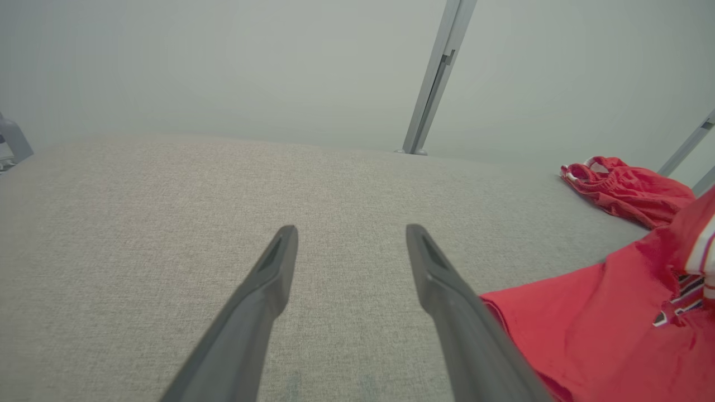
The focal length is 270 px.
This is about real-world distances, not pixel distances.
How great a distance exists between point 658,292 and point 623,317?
7.4 centimetres

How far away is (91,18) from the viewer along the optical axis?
0.49m

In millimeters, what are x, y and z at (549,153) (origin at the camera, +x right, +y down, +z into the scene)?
(627, -136, 882)

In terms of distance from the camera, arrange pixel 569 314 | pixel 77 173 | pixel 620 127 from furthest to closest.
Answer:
pixel 620 127 > pixel 77 173 > pixel 569 314

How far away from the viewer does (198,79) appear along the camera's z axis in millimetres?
591

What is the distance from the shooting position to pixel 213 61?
22.71 inches

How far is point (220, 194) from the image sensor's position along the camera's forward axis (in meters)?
0.29

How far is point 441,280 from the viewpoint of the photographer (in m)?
0.07

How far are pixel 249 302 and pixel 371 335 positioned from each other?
0.15m

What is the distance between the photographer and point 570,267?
0.29 m

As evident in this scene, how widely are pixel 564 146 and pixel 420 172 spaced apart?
2.435ft

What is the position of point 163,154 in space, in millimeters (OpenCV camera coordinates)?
(-252, -53, 354)

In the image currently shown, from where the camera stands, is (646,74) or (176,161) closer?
(176,161)

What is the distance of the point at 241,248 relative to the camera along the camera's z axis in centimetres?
23.9

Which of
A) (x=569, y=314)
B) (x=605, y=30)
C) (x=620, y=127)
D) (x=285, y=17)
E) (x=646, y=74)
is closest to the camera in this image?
(x=569, y=314)

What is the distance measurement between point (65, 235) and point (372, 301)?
0.876 ft

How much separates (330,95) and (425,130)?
11.14 inches

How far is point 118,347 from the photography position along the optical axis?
0.545 feet

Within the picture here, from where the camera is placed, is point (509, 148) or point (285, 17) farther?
point (509, 148)

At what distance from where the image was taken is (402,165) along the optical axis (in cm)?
42.9

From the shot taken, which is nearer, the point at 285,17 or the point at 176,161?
the point at 176,161

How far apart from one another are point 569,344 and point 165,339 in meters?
0.30

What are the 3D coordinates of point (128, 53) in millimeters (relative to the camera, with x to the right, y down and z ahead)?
(-465, -291, 540)
